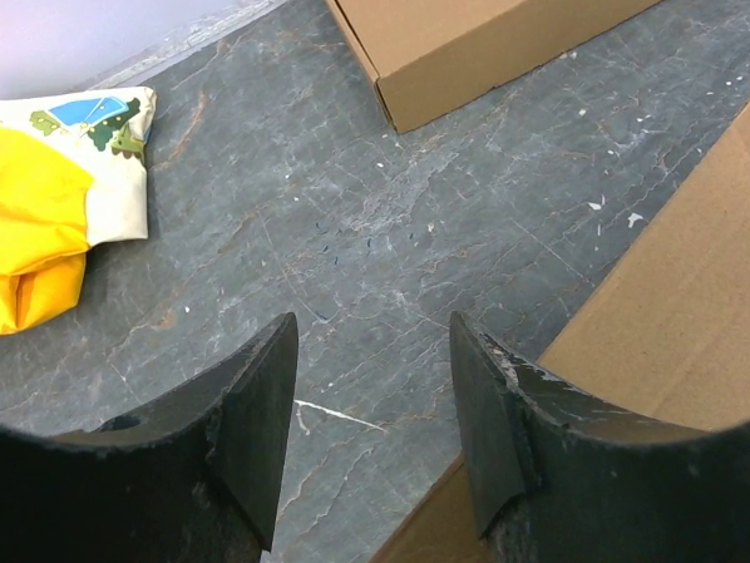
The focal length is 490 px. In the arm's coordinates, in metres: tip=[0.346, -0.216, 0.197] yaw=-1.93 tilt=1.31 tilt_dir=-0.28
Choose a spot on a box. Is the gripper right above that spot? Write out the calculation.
Box: at (666, 342)
Going straight down, the gripper lands at: (445, 402)
Offset right in the picture ~ 0.084 m
Offset up in the picture ~ -0.009 m (measured in the arm's xy plane; from this camera angle, the point appears above the landing spot)
Picture right, in the arm's axes = (cos(yaw), sin(yaw)) = (cos(-1.93), sin(-1.93)) = (-0.352, -0.936)
Picture up, in the arm's axes = (-sin(yaw), cos(yaw)) = (0.936, -0.352)
Move = offset right * picture right + offset up * picture up = 0.084 * (-0.352, -0.936) + (-0.009) * (0.936, -0.352) = (-0.038, -0.075) m
Goal = tip + move = (0.346, -0.216) + (-0.038, -0.075) = (0.308, -0.291) m
Distance to move = sqrt((-0.038)**2 + (-0.075)**2) = 0.084 m
Lined up (within 0.02 m)? 0.084 >= 0.02, so no
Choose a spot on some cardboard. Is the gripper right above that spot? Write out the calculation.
Cardboard: at (438, 30)
Going straight down, the gripper lands at: (445, 402)
Offset right in the picture ~ 0.020 m
Offset up in the picture ~ 0.235 m
Picture right, in the arm's axes = (cos(yaw), sin(yaw)) = (cos(-1.93), sin(-1.93)) = (-0.352, -0.936)
Picture up, in the arm's axes = (-sin(yaw), cos(yaw)) = (0.936, -0.352)
Move = offset right * picture right + offset up * picture up = 0.020 * (-0.352, -0.936) + 0.235 * (0.936, -0.352) = (0.213, -0.101) m
Goal = tip + move = (0.346, -0.216) + (0.213, -0.101) = (0.559, -0.317) m
Distance to move = sqrt(0.213**2 + (-0.101)**2) = 0.236 m
Lined up (within 0.02 m)? 0.236 >= 0.02, so no
